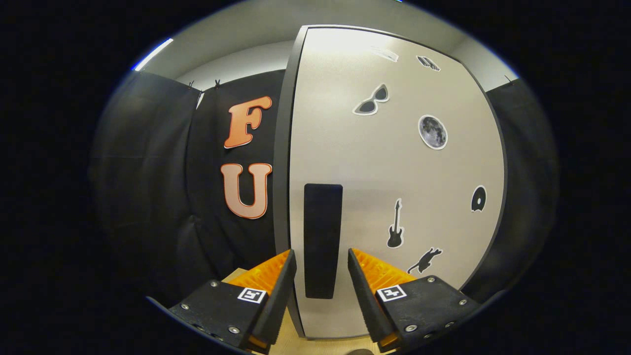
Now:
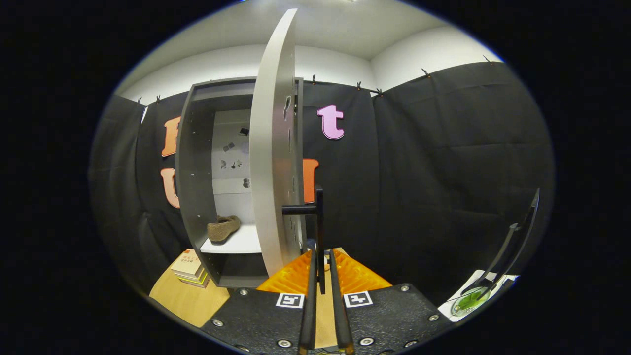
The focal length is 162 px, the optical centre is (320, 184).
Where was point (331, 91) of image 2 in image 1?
hidden
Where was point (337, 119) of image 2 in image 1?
hidden
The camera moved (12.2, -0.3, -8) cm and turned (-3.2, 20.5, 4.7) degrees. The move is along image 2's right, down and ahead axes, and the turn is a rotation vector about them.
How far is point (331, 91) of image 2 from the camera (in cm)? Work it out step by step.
Same point in image 1: hidden, so can't triangulate
Estimated depth ≈ 37.5 cm
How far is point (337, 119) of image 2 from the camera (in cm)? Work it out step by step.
Same point in image 1: hidden, so can't triangulate
Estimated depth ≈ 38.5 cm
